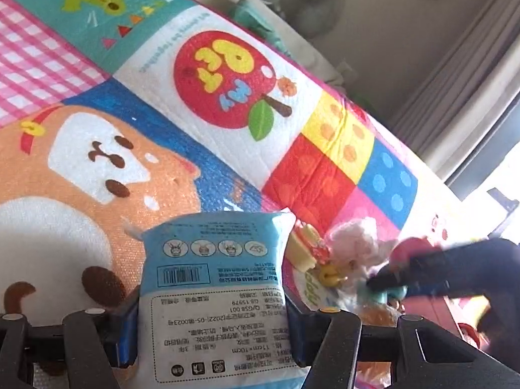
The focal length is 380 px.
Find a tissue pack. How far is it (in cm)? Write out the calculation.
Location: (217, 303)
Opposite edges: (139, 300), (285, 307)
Apparent size = √((285 − 139)² + (307 − 300)²) = 146 px
True size ≈ 4.5 cm
Distance = focal length × true size / apparent size = 380 × 4.5 / 146 = 11.7 cm
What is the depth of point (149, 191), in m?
0.243
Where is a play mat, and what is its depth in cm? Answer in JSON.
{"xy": [8, 73], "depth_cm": 25.5}
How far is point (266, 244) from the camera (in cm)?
12.4
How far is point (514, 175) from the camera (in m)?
2.046
